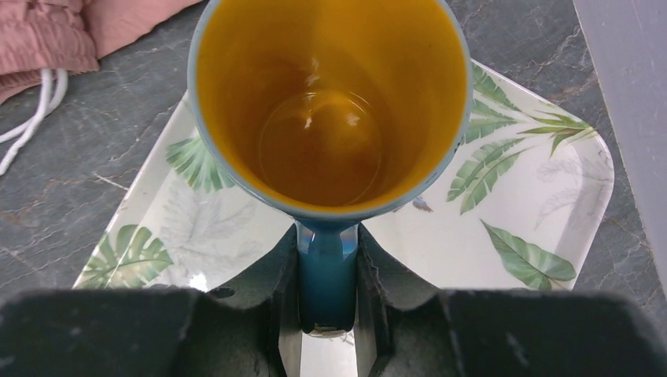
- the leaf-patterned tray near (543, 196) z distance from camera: 26.0 cm
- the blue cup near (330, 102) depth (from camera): 14.8 cm
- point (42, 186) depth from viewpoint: 24.1 cm
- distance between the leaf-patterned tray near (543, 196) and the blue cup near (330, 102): 20.2 cm
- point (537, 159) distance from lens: 26.2 cm
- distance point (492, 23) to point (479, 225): 16.3 cm
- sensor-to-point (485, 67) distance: 25.0 cm
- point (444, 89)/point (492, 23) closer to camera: point (444, 89)
